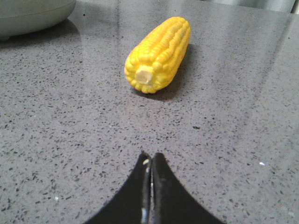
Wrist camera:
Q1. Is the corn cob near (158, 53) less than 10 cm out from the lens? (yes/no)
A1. No.

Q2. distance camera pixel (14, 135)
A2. 17.7 cm.

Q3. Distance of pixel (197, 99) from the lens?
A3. 23.4 cm.

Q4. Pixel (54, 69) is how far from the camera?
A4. 26.0 cm.

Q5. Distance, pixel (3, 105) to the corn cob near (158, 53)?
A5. 14.4 cm.

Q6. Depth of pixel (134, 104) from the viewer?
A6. 21.9 cm.

